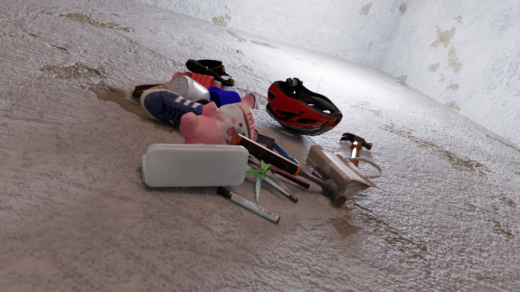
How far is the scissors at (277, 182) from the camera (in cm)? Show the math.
Edges: (249, 155), (309, 186)
Actual span parallel to the image plane ≈ 16.6 cm
Span in pixels = √((309 − 249)² + (186 − 155)²) = 68 px
Focal length ≈ 370 px
Distance from the camera = focal length × actual span ÷ span in pixels = 370 × 16.6 ÷ 68 = 90.3 cm
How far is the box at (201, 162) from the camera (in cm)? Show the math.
Edges: (140, 162), (247, 162)
Actual span parallel to the image plane ≈ 22.6 cm
Span in pixels = 247 − 140 = 107 px
Distance from the camera = focal length × actual span ÷ span in pixels = 370 × 22.6 ÷ 107 = 78.1 cm
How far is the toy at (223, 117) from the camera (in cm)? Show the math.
Edges: (179, 128), (254, 117)
Actual span parallel to the image plane ≈ 18.9 cm
Span in pixels = √((254 − 179)² + (128 − 117)²) = 76 px
Distance from the camera = focal length × actual span ÷ span in pixels = 370 × 18.9 ÷ 76 = 92.0 cm
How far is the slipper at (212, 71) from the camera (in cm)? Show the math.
Edges: (187, 61), (234, 82)
Actual span parallel to the image plane ≈ 19.5 cm
Span in pixels = √((234 − 187)² + (82 − 61)²) = 51 px
Distance from the camera = focal length × actual span ÷ span in pixels = 370 × 19.5 ÷ 51 = 141.5 cm
